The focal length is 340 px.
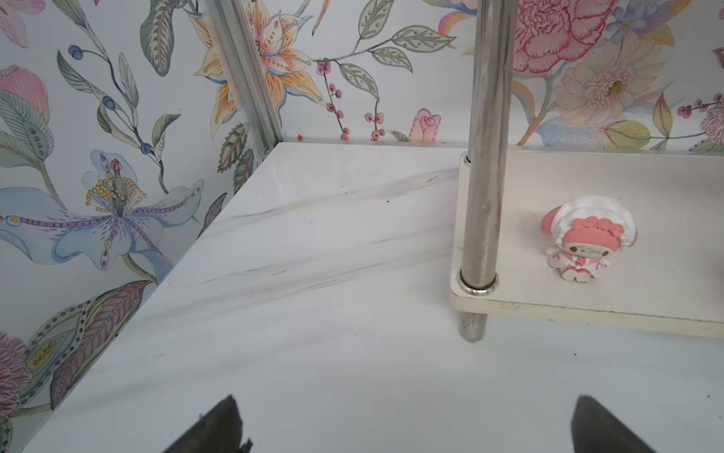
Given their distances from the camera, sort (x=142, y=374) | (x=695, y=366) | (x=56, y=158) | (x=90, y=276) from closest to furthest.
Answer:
(x=695, y=366)
(x=142, y=374)
(x=56, y=158)
(x=90, y=276)

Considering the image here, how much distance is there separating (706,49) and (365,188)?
48.5 centimetres

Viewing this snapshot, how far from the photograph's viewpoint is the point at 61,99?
360 millimetres

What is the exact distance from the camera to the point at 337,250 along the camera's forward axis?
394mm

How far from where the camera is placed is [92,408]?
30.7 cm

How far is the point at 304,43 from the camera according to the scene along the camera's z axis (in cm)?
53.8

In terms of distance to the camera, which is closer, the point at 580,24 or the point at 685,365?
the point at 685,365

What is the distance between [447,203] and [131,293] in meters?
0.387

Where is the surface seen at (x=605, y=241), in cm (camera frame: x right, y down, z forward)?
(16.4, 1.0, 20.9)

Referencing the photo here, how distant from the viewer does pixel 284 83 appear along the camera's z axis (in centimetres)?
58.8

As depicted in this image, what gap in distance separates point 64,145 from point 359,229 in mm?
291

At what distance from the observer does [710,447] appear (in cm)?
20.1

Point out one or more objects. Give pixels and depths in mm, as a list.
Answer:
- white-bonneted figurine (587, 238): 213 mm

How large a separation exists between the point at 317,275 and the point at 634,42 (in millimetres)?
496

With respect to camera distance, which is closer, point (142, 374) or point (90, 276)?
point (142, 374)

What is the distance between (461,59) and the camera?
1.596ft

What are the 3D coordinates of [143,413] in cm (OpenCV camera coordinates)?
(-16.7, 13.7, 29.6)

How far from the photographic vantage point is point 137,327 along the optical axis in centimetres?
36.0
